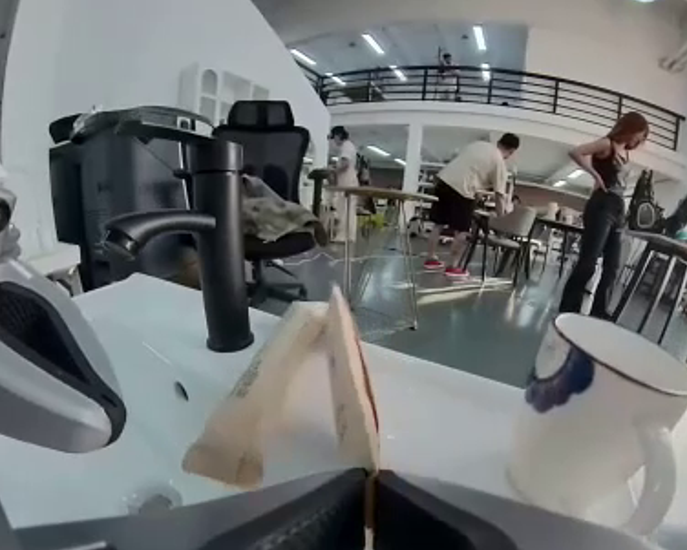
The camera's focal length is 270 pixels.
**How much is the distance from the spot at pixel (x=510, y=348) to the sink at pixel (x=161, y=430) (centimetres)?**
The sink at pixel (x=161, y=430) lies at a distance from the spot at pixel (x=510, y=348) of about 151 cm.

**Distance of the sink at pixel (x=161, y=430) from the lens (centimetres)?**
The image puts the sink at pixel (x=161, y=430) at a depth of 16 cm.

**What is the Euclidean distance between the spot at pixel (x=616, y=201) and the spot at pixel (x=523, y=112) (centimetres)?**
In the real scene, the spot at pixel (x=616, y=201) and the spot at pixel (x=523, y=112) are separated by 430 cm, point to point.

**what is distance of the spot at pixel (x=523, y=112) to the camera
Answer in centimetres.**
The distance from the camera to the spot at pixel (x=523, y=112) is 435 cm.

**Report the depth value at the spot at pixel (x=510, y=348). Answer in centimetres.**
The depth at the spot at pixel (x=510, y=348) is 125 cm.

**what depth is the spot at pixel (x=477, y=417) at
Answer in centimetres.**
The image puts the spot at pixel (x=477, y=417) at a depth of 16 cm.

**how far away is the spot at pixel (x=287, y=128) from the spot at pixel (x=477, y=417)
Answer in centimetres.**
The straight-line distance between the spot at pixel (x=477, y=417) and the spot at pixel (x=287, y=128) is 167 cm.

**camera to the spot at pixel (x=287, y=128) distance pls
Answer in centimetres.**
As far as I can tell, the spot at pixel (x=287, y=128) is 151 cm from the camera.

